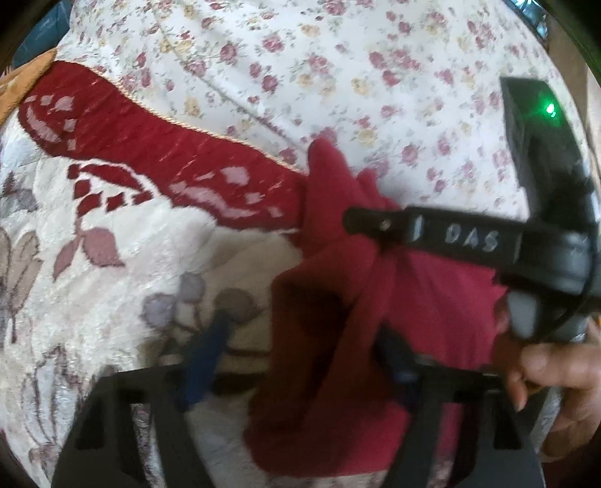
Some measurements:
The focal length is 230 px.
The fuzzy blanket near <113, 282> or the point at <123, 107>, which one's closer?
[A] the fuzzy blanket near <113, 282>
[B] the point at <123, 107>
[A] the fuzzy blanket near <113, 282>
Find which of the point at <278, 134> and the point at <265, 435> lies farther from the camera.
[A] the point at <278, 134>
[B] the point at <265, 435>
[A] the point at <278, 134>
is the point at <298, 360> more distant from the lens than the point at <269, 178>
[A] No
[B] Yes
[A] No
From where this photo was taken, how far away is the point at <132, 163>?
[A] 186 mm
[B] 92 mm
[A] 186 mm
